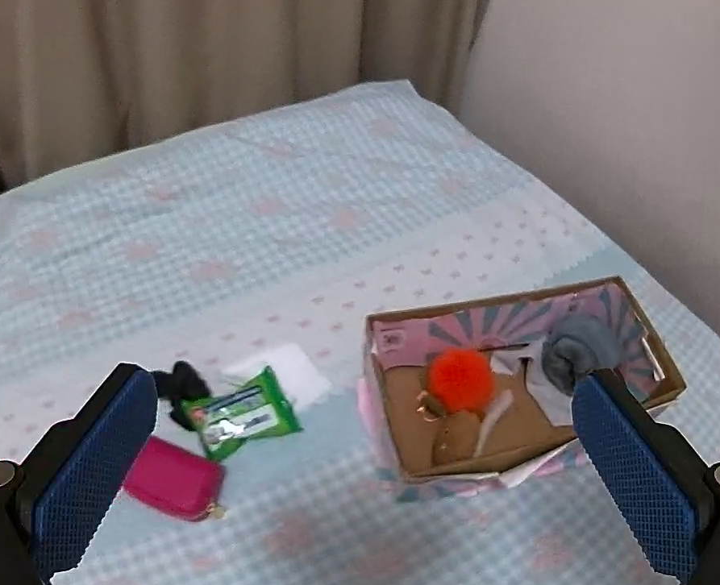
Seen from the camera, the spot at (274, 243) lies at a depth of 0.768 m.
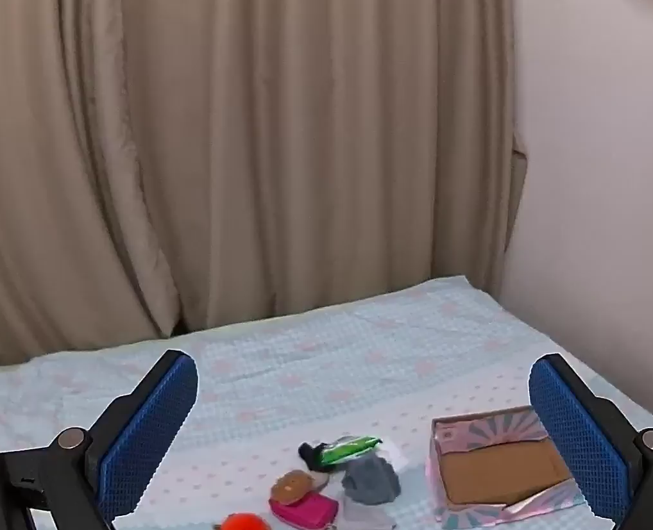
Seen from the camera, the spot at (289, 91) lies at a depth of 0.914 m.
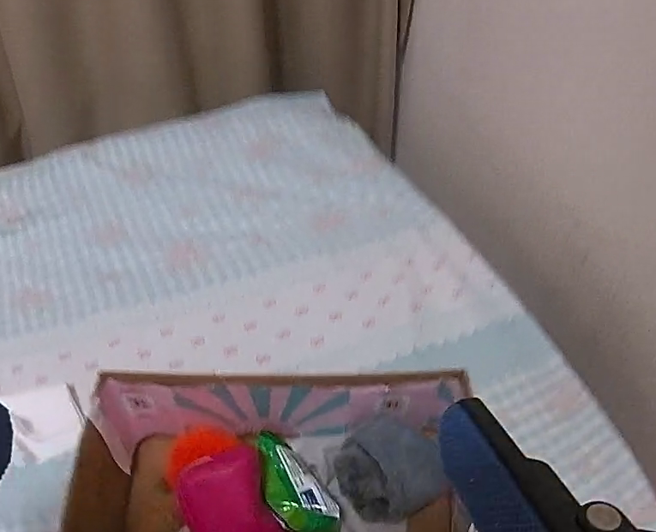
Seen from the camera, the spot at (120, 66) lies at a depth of 0.864 m.
